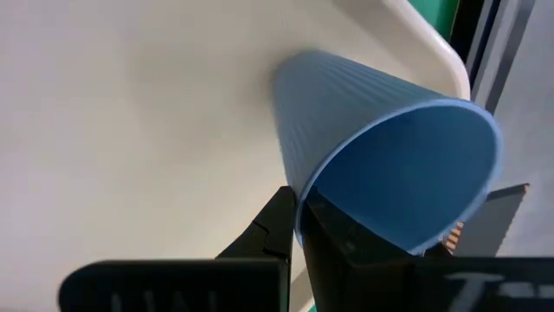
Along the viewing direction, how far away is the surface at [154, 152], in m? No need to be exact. 0.19 metres
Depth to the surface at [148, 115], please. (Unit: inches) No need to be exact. 7 inches
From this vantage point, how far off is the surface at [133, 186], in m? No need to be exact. 0.20 metres
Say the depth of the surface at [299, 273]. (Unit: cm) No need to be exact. 30 centimetres
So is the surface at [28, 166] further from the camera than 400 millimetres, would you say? No
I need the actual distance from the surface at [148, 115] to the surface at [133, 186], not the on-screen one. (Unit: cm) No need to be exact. 5 centimetres
